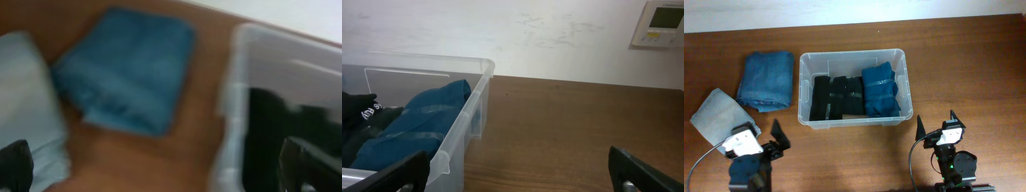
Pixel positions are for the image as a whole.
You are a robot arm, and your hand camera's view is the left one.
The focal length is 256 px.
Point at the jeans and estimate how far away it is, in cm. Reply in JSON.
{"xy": [126, 70], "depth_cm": 40.5}
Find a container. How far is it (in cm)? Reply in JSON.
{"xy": [314, 49], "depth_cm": 38.7}
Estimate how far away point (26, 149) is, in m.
0.092
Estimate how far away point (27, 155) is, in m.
0.093
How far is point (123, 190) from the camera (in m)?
0.330
